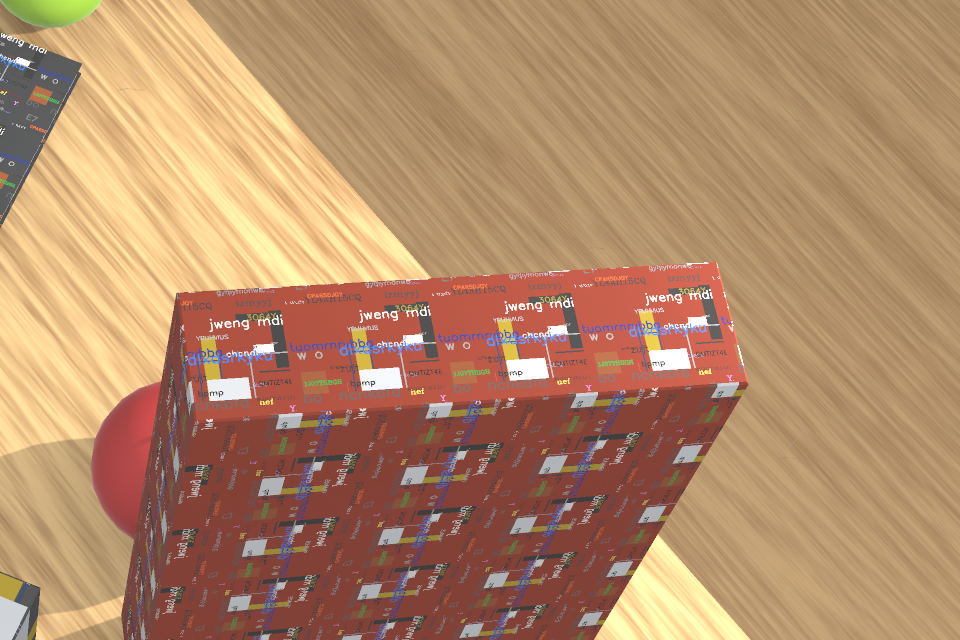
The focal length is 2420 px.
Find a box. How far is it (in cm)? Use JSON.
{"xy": [424, 453], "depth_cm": 86.0}
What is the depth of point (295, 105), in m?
2.370
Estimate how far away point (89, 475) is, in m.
1.101
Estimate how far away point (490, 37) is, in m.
2.459
